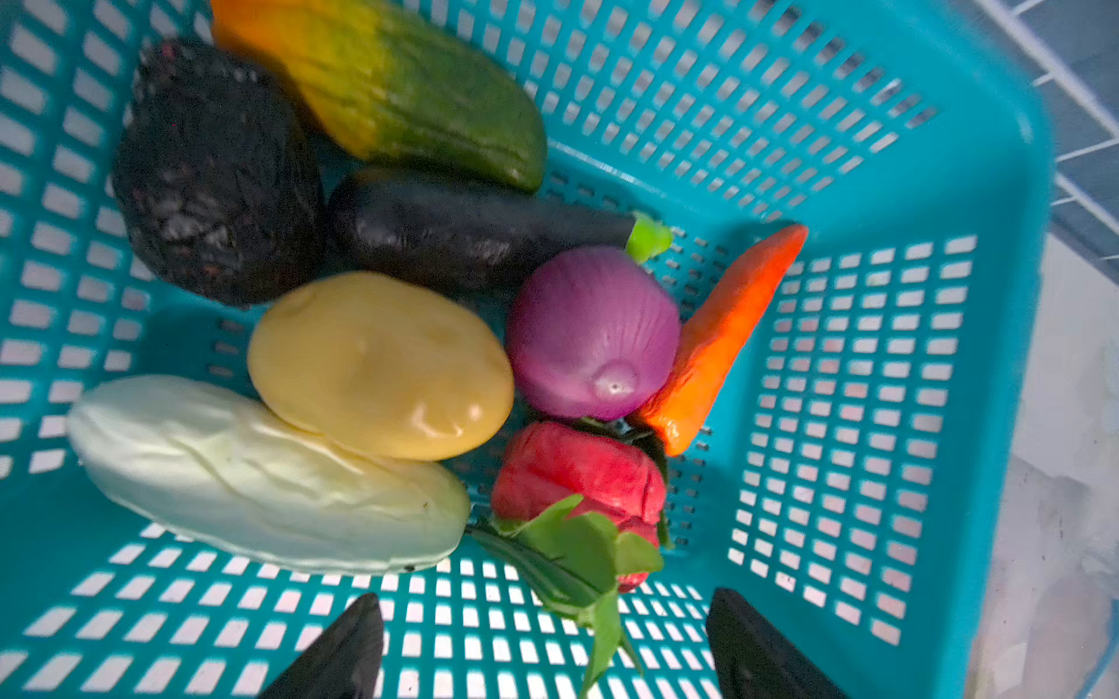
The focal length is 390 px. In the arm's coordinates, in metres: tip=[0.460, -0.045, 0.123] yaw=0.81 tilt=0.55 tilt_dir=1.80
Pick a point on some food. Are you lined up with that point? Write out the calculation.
Food: at (383, 362)
Going straight down, the gripper lands at: (491, 521)
Gap right in the image ~ -0.037 m
Gap up in the image ~ 0.056 m
Image right, in the arm's axes = (cos(yaw), sin(yaw)) = (cos(0.81), sin(0.81)) = (0.689, 0.724)
Image up, in the arm's axes = (-sin(yaw), cos(yaw)) = (-0.724, 0.689)
Move = gap right * image right + gap up * image up = -0.037 * (0.689, 0.724) + 0.056 * (-0.724, 0.689) = (-0.066, 0.012) m
Goal = tip + move = (0.460, -0.045) + (-0.066, 0.012) = (0.394, -0.033) m
Distance to move = sqrt((-0.066)**2 + 0.012**2) = 0.067 m
Lined up (within 0.02 m)? 0.067 >= 0.02, so no
